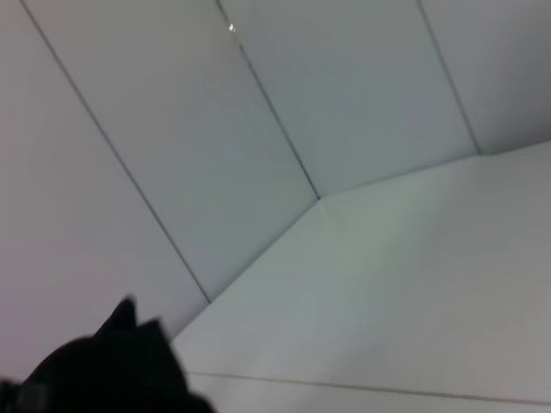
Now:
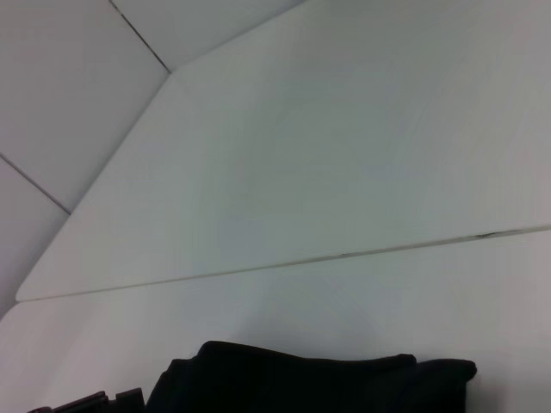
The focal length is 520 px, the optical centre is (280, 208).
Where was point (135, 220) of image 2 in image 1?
[269, 320]
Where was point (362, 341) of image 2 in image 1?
out of view
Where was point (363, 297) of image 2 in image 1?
out of view
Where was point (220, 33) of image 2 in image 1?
[373, 173]
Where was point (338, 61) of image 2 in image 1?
[483, 218]
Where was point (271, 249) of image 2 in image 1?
[396, 375]
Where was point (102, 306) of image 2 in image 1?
[228, 391]
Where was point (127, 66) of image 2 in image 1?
[286, 187]
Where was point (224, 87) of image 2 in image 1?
[368, 220]
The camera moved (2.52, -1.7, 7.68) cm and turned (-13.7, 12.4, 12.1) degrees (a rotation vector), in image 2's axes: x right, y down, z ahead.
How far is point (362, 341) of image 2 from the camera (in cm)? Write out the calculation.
Match in image 1: out of view, so can't triangulate
Estimated depth ~ 35.9 cm
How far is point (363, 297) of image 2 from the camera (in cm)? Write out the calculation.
Match in image 1: out of view, so can't triangulate
Estimated depth ~ 38.4 cm
